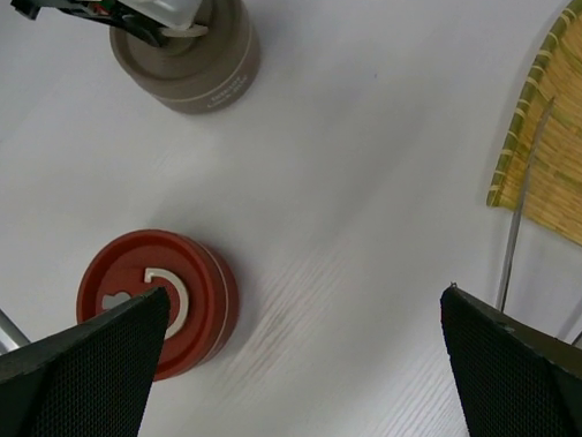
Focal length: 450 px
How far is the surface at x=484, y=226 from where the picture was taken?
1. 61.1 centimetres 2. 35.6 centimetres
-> 2
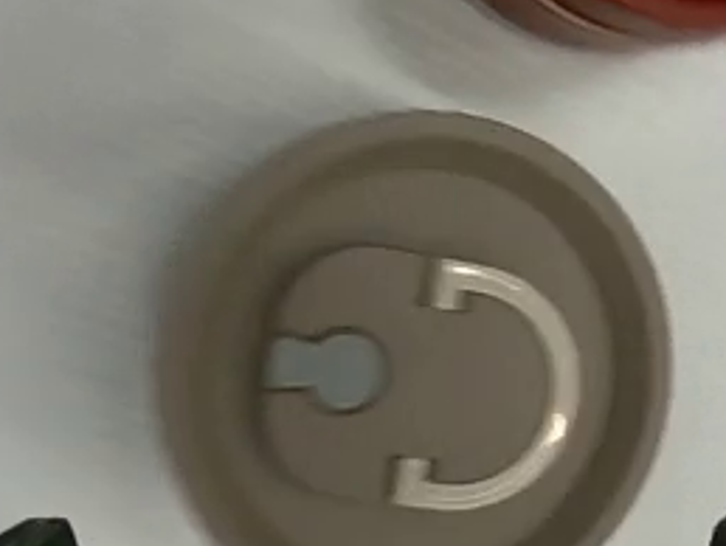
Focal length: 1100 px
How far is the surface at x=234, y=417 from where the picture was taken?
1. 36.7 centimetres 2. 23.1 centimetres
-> 2
